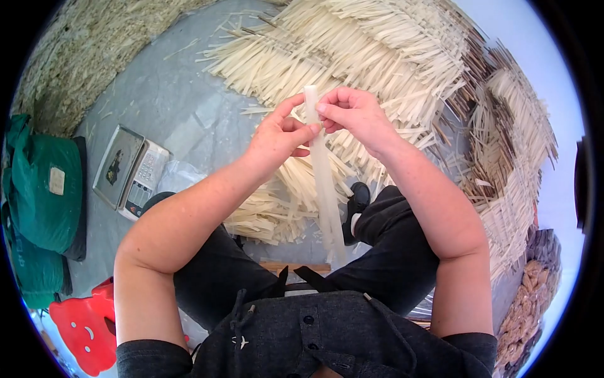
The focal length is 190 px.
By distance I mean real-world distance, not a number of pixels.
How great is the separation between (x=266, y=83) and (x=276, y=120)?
60.9 cm

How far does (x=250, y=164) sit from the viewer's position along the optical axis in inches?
9.18

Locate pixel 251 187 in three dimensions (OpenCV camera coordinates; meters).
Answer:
(-0.057, 0.003, 0.246)

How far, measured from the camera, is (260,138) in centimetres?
24.1

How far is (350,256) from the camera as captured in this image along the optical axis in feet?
2.374

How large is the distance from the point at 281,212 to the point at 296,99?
0.469m

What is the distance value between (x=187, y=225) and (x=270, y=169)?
0.410ft

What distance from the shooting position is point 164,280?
0.189 m

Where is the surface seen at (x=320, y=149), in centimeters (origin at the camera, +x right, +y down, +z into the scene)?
(3.8, -5.6, 29.1)

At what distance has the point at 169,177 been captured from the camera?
59.3cm

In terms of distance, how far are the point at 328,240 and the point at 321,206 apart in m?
0.068

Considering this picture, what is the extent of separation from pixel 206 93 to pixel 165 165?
1.312 feet

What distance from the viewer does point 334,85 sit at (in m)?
0.768

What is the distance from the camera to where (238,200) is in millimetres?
242

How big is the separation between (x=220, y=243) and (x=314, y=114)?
27.6 centimetres

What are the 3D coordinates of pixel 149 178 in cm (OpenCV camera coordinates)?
(-59.4, -2.9, 61.9)

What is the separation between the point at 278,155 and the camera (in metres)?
0.238

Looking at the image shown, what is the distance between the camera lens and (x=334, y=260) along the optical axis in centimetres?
71.2
